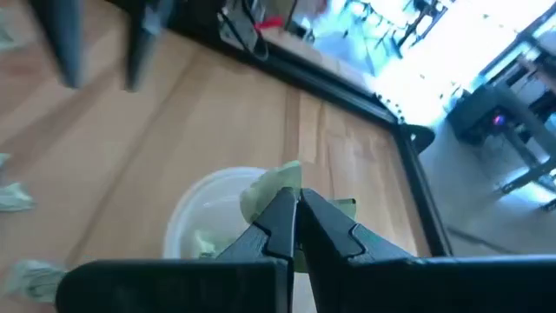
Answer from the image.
Q: distance between the bin @ (204,218) and the spot at pixel (484,29)? Measure in feet.
14.5 feet or so.
For this image, determine the depth of the bin @ (204,218). Measure in feet.
Looks like 0.5 feet.
What is the distance between the camera and the spot at pixel (507,82)? Measure in feet.
Maybe 10.3 feet.
